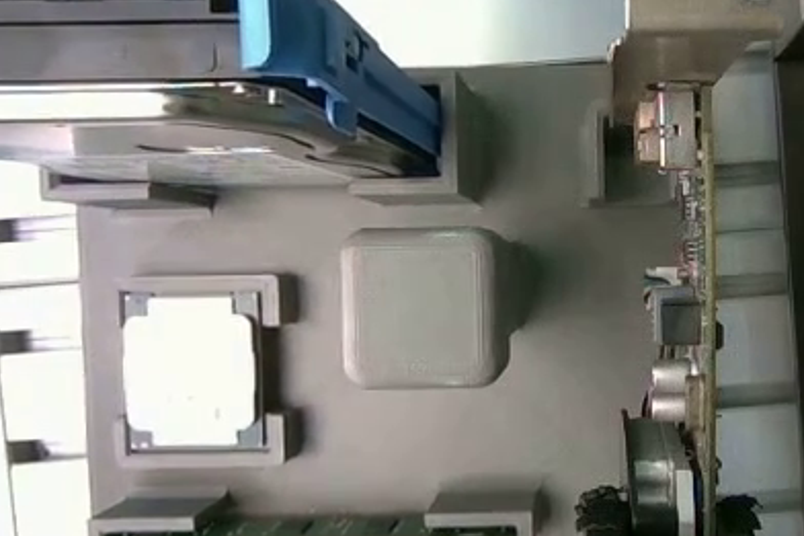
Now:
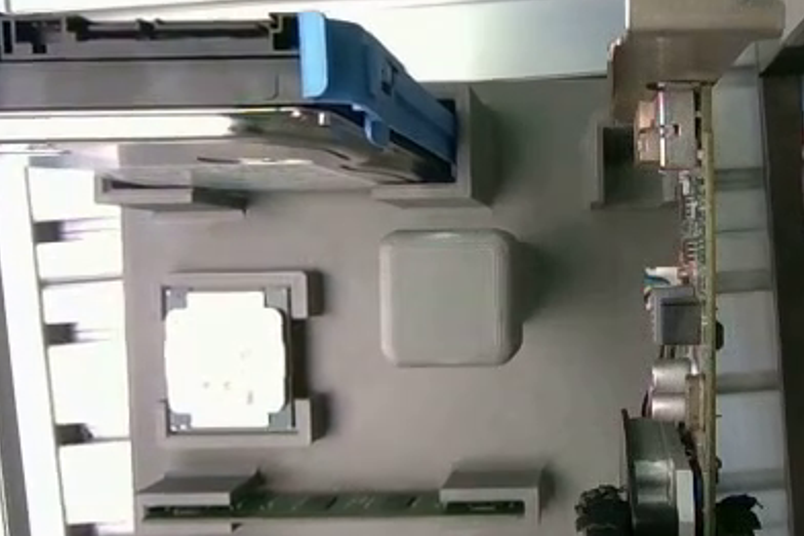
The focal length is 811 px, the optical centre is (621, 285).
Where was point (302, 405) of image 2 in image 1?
[274, 421]
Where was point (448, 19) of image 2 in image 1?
[434, 0]
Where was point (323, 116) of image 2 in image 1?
[273, 93]
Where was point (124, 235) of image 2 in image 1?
[80, 235]
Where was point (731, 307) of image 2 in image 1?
[737, 314]
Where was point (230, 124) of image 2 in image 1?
[165, 102]
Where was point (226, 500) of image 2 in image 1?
[190, 525]
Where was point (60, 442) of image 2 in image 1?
[12, 460]
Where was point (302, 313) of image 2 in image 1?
[274, 320]
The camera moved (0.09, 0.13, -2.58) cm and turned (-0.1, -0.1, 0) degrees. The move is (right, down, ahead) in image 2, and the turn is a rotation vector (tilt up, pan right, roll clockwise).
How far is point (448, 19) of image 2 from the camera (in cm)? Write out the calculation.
Same point in image 1: (434, 0)
Lens distortion: small
Without the rotation = (434, 0) rotated by (0.1, 0.1, 0) degrees = (435, -1)
Shift in y = -1 − 19 = -20 px
Pixels from centre = -1 − 285 = -286 px
Depth = (focal length × move down − pixels from centre × move ahead) / shift = (811 × 0.13 − (-286) × (-2.58)) / (-20) = (105.43 − 737.88) / (-20) = -632.45 / (-20) = 31.6 cm
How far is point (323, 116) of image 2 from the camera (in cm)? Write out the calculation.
Same point in image 1: (273, 93)
Lens distortion: small
Without the rotation = (273, 93) rotated by (0.1, 0.1, 0) degrees = (275, 92)
Shift in x = 275 − 323 = -48 px
Pixels from centre = 275 − 621 = -346 px
Depth = (focal length × move right − pixels from centre × move ahead) / shift = (811 × 0.09 − (-346) × (-2.58)) / (-48) = (72.99 − 892.68) / (-48) = -819.69 / (-48) = 17.1 cm
